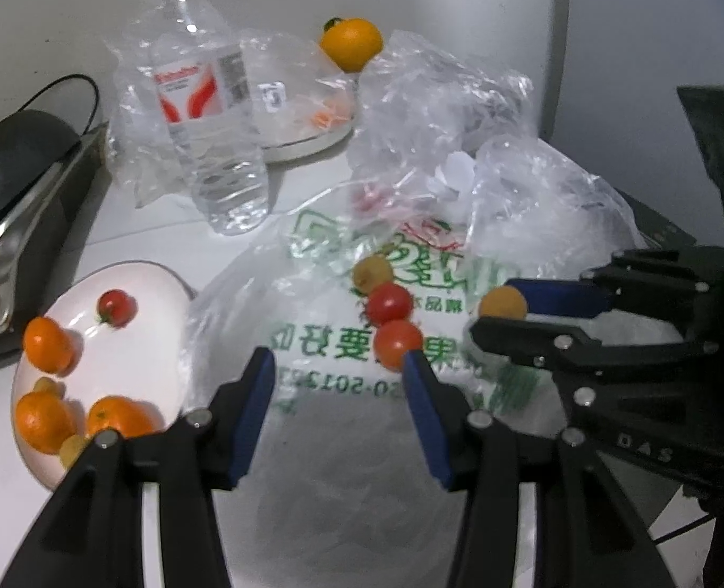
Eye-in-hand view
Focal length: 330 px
The depth of the point at column 556, row 54 is 56 cm.
The depth of the point at column 165, row 106 is 17 cm.
The depth of the point at column 67, row 173 is 24 cm.
The depth of the point at column 604, row 238 is 19 cm.
The depth of the point at column 497, row 17 is 47 cm.
The depth of the point at column 239, row 54 is 18 cm.
As the crow flies, the point at column 556, row 54 to the point at column 497, row 17 is 23 cm.
